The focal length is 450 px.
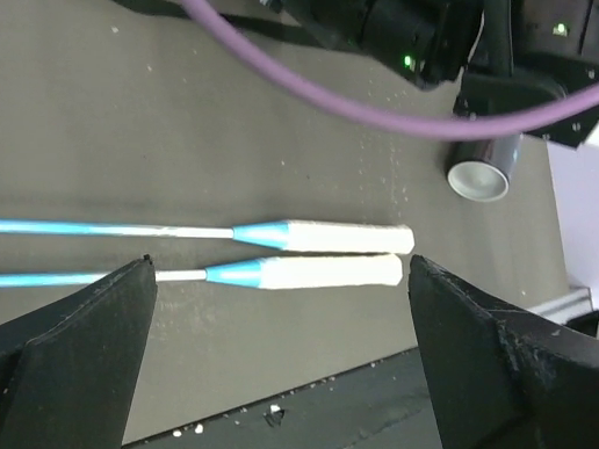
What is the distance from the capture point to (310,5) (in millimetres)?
314

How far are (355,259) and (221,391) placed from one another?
16.4 cm

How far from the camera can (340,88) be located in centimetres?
45.5

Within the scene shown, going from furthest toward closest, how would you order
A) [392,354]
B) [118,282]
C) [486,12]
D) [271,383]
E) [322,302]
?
1. [392,354]
2. [322,302]
3. [271,383]
4. [486,12]
5. [118,282]

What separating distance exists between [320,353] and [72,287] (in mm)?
218

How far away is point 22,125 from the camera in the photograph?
10.61 inches

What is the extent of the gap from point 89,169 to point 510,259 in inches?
21.76

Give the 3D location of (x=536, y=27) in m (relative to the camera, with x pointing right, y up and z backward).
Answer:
(0.128, 0.107, -0.247)

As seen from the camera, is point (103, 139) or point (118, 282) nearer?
point (118, 282)

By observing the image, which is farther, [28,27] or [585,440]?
[28,27]

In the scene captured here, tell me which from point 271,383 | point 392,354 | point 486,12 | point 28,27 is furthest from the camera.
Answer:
point 392,354

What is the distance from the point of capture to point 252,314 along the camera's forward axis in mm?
363

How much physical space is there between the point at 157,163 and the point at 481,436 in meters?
0.282

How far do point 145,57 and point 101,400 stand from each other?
28.3cm

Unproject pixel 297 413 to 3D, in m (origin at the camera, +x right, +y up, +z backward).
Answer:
(-0.002, -0.156, -0.380)

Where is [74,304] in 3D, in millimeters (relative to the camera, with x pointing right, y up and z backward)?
(-51, -18, -100)

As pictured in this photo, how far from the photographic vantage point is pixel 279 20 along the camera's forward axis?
1.347 ft

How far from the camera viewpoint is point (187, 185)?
338 millimetres

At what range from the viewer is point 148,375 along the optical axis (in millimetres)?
306

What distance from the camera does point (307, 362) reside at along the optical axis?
394 mm

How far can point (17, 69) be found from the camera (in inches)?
10.64

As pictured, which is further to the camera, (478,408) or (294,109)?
(294,109)

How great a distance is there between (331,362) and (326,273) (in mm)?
84
